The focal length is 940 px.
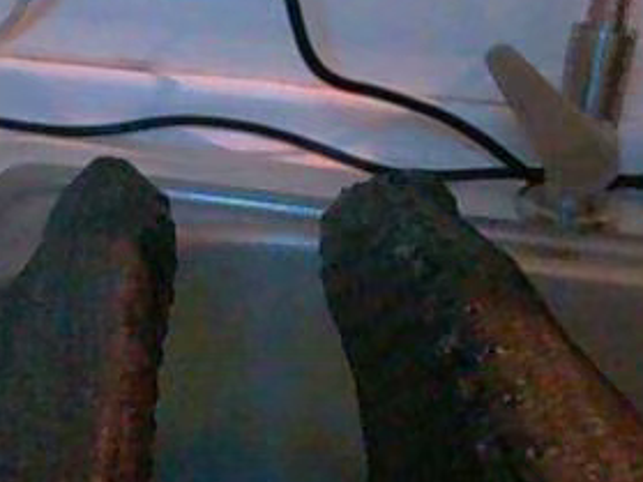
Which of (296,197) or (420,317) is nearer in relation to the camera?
(420,317)

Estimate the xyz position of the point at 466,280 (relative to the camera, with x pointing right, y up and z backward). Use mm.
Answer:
(12, -3, -80)

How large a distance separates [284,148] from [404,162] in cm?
5.6

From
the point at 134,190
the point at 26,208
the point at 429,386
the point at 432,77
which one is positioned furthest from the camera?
the point at 432,77

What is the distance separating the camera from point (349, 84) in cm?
38.2

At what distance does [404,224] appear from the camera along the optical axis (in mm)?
90

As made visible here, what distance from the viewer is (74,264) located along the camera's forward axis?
78 mm

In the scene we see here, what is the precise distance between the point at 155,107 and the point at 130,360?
1.279 ft

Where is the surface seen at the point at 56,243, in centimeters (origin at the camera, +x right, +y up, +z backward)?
(-2.5, 0.0, -8.5)

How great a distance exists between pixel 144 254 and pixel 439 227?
28mm

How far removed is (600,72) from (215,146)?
17.5 centimetres

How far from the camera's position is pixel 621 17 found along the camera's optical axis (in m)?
0.376

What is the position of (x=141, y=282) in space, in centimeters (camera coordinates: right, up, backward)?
(-1.6, -0.4, -8.1)

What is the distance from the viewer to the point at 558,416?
0.222 ft

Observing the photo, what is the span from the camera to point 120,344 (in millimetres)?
70

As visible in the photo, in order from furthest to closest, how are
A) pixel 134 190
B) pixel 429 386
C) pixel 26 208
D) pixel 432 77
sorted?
1. pixel 432 77
2. pixel 26 208
3. pixel 134 190
4. pixel 429 386

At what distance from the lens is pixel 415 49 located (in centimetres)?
43.0

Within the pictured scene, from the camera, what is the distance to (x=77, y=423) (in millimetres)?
62

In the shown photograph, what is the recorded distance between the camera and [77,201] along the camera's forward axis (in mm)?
93

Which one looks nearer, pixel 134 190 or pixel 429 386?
pixel 429 386
